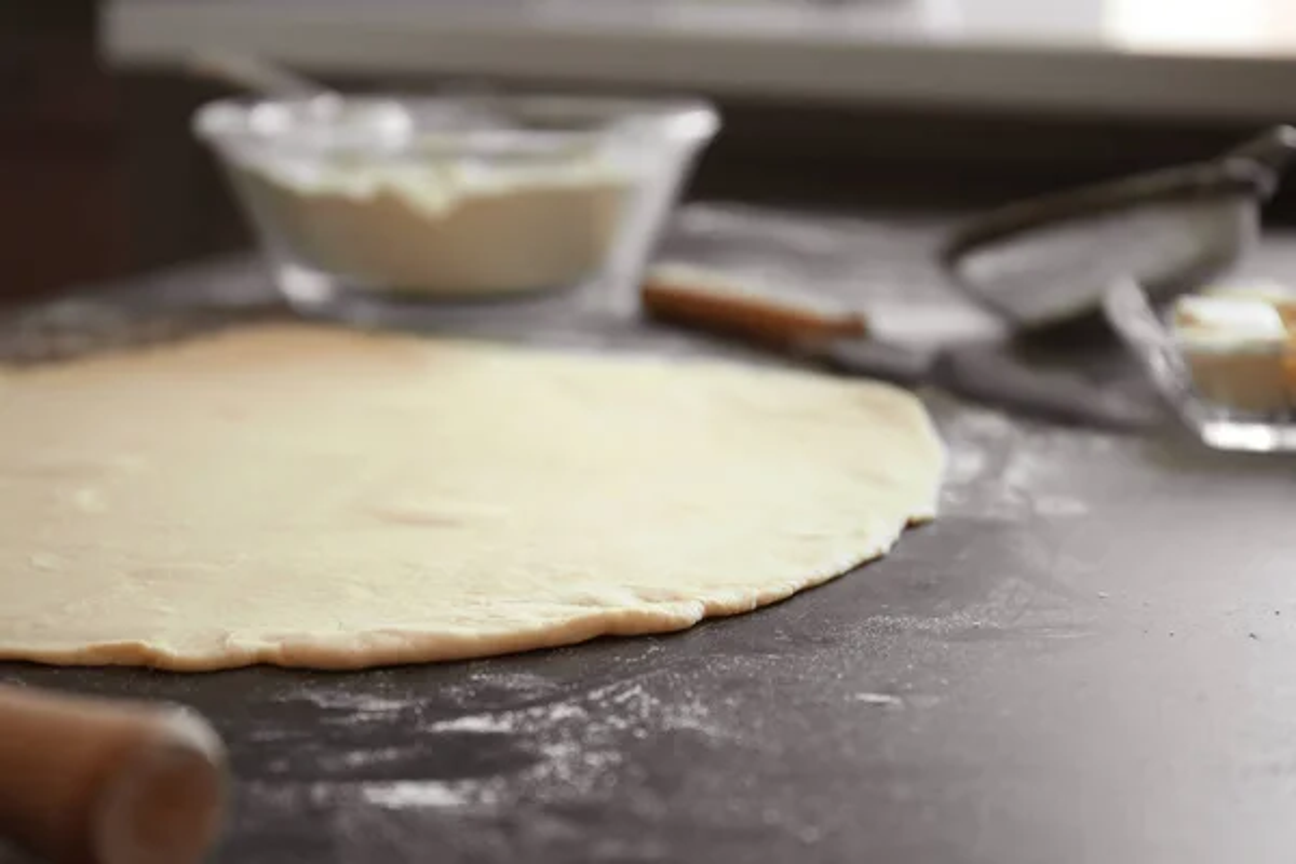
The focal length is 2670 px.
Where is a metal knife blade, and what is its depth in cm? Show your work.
Position in the image: (990, 383)
Edges: (808, 344), (1158, 417)
Size in the image = sqrt((1158 - 808)^2 + (417 - 344)^2) = 358 px
Actual size: about 12.5 cm
Distance = focal length * actual size / size in the image = 2670 * 12.5 / 358 = 93.2 cm
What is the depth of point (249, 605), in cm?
70.4
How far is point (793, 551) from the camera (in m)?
0.745
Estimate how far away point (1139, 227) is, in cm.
95.3
